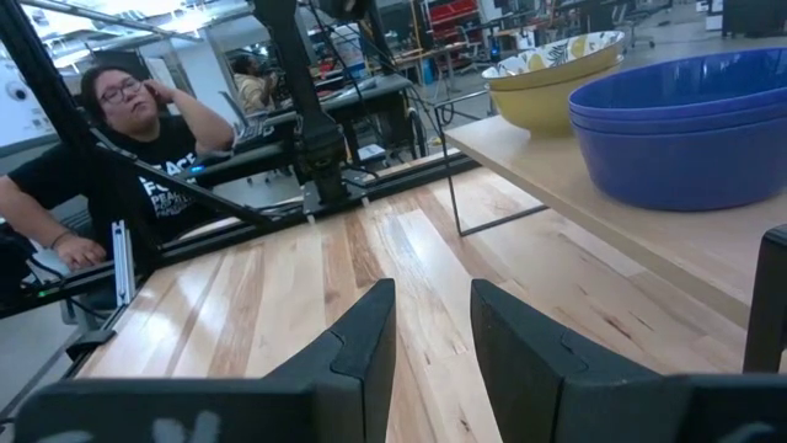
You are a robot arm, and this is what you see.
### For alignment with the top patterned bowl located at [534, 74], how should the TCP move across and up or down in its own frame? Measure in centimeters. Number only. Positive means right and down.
[+10.2, -5.7]

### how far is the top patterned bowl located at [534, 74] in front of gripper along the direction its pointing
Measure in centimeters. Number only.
24.7

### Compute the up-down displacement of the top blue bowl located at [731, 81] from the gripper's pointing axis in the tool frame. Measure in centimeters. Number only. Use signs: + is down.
-5.3

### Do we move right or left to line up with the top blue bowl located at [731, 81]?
right

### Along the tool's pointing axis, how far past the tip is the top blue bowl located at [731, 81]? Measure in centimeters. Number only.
15.9

